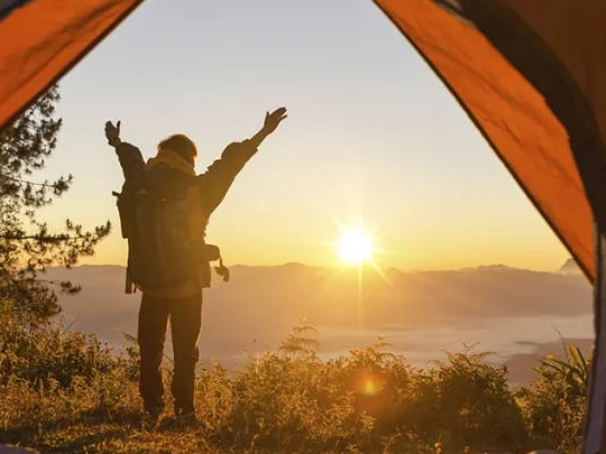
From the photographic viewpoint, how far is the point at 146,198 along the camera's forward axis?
5.16 m

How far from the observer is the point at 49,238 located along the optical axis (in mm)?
11223

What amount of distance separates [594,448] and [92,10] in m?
2.68

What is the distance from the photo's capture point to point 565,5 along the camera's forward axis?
8.21 feet

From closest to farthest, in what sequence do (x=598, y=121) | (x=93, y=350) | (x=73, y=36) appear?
(x=598, y=121) < (x=73, y=36) < (x=93, y=350)

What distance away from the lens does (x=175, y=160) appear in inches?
211

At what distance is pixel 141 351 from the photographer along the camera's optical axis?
221 inches

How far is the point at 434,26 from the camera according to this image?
352 centimetres

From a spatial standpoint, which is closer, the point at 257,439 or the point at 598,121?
the point at 598,121

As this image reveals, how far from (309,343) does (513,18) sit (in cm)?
442

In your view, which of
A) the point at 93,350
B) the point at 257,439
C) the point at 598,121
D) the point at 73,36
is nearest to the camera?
the point at 598,121

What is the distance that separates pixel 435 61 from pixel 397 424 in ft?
10.5

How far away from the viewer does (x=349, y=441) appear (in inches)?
210

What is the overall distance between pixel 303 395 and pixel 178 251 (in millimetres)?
1589

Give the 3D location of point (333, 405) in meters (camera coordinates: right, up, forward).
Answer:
(0.23, -1.30, 5.96)

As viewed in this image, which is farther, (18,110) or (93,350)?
(93,350)

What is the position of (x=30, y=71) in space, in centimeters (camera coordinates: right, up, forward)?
(-116, 67, 358)

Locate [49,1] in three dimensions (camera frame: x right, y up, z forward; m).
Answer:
(-1.03, 0.92, 3.41)

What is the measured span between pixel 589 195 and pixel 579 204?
823 mm

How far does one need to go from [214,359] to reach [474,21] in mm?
5018

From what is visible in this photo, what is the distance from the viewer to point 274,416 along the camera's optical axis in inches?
214

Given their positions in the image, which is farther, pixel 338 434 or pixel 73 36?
pixel 338 434

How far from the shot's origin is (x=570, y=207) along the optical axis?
3345 millimetres
